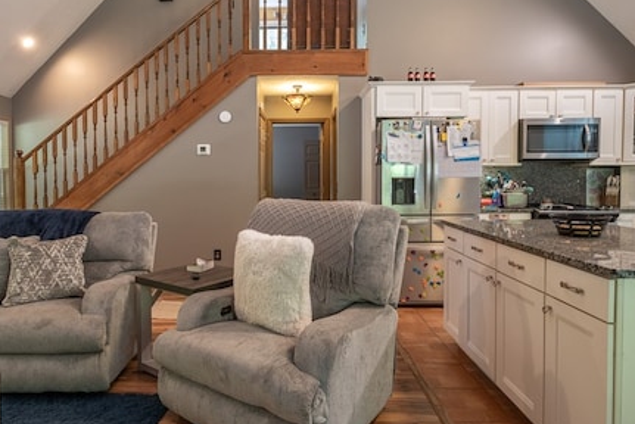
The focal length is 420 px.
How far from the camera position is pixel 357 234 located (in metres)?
2.15

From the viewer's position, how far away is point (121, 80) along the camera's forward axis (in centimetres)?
455

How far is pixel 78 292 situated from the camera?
2.44m

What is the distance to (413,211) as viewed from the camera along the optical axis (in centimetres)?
404

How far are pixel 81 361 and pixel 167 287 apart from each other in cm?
58

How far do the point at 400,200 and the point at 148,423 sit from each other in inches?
110

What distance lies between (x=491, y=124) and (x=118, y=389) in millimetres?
3999

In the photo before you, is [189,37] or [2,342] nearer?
[2,342]

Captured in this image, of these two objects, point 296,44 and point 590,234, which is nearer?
point 590,234

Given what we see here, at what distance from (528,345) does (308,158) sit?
23.1 feet

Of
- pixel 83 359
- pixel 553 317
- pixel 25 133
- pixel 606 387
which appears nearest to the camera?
pixel 606 387

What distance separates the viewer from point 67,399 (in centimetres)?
223

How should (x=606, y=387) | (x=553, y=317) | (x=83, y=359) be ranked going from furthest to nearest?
(x=83, y=359) > (x=553, y=317) > (x=606, y=387)

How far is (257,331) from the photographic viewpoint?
1985 millimetres

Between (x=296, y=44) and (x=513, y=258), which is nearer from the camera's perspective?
(x=513, y=258)

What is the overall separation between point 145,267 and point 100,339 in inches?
25.3

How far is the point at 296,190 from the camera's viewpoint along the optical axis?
9003 millimetres

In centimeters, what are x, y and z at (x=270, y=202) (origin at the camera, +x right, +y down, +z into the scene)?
(-29, -6, 252)

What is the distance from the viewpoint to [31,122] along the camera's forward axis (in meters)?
5.37

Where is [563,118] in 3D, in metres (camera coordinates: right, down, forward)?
(2.40, -0.94, 4.31)

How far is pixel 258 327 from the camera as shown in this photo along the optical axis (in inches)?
80.5

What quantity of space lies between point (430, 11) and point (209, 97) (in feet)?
8.64

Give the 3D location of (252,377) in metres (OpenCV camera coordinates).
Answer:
(-0.26, 0.65, 1.67)
